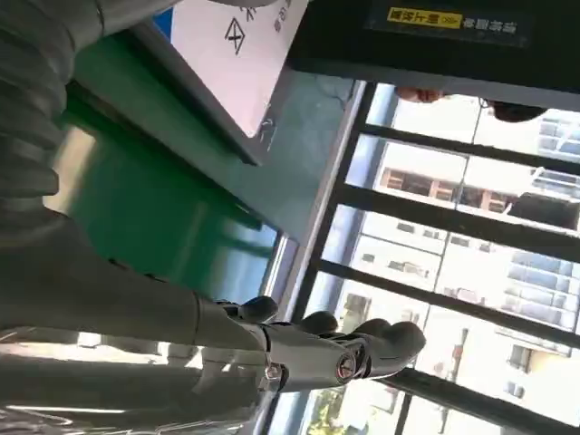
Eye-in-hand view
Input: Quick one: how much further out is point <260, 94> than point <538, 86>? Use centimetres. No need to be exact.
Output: ~8 cm
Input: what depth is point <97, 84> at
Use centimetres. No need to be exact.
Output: ~34 cm
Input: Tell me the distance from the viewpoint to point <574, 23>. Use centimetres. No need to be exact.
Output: ~43 cm
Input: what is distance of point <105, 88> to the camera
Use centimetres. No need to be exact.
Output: ~34 cm
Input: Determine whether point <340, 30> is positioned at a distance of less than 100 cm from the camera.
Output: yes
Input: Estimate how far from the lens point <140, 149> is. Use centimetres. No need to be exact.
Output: ~43 cm
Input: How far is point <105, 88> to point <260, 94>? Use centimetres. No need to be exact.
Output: ~21 cm
